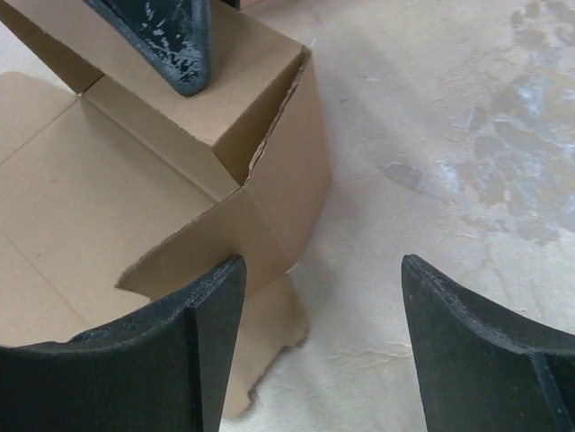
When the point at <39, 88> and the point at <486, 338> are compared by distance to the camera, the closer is the point at <486, 338>.
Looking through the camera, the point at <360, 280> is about 19.0 cm away.
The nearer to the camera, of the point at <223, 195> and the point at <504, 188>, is the point at <504, 188>.
